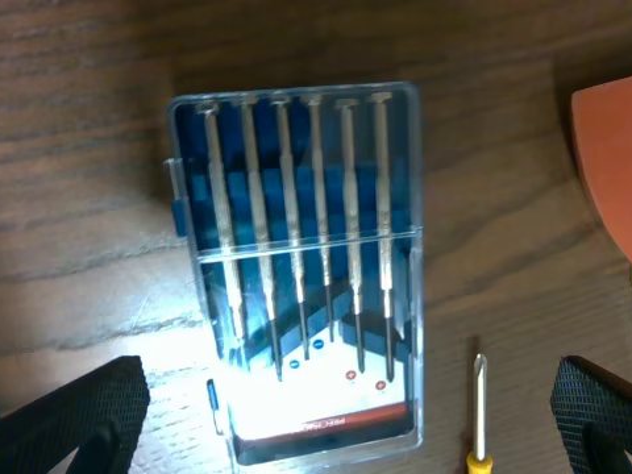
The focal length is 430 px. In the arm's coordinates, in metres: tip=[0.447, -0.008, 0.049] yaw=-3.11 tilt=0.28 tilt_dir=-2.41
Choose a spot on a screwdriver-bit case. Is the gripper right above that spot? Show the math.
Screwdriver-bit case: at (295, 263)
Spot straight below the gripper: (313, 301)
Error right in the picture ≈ -0.006 m
Error up in the picture ≈ 0.014 m
Picture right, in the arm's axes = (cos(yaw), sin(yaw)) = (cos(-3.11), sin(-3.11)) = (-1.000, -0.032)
Picture up, in the arm's axes = (-sin(yaw), cos(yaw)) = (0.032, -1.000)
Move = error right · picture right + error up · picture up = -0.006 · (-1.000, -0.032) + 0.014 · (0.032, -1.000) = (0.006, -0.014) m
Goal = tip + move = (0.447, -0.008) + (0.006, -0.014) = (0.453, -0.022) m
Distance to move = √(0.006² + (-0.014)²) = 0.015 m
Lined up (within 0.02 m)? 0.015 < 0.02, so yes
